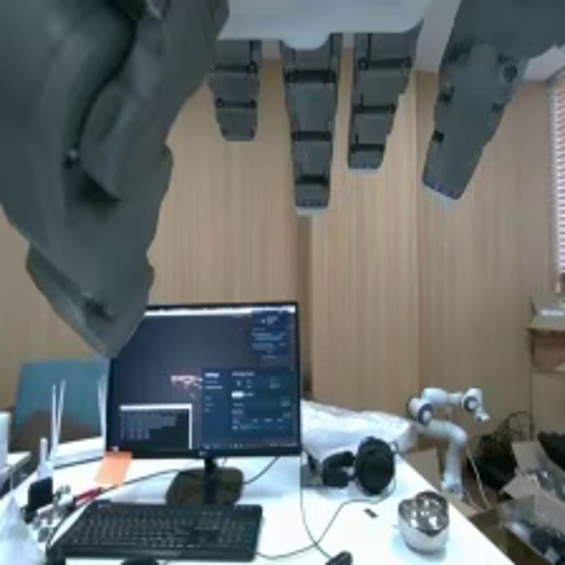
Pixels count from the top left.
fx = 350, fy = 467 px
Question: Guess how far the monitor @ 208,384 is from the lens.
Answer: 98.9 centimetres

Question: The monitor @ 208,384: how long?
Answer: 54.2 centimetres

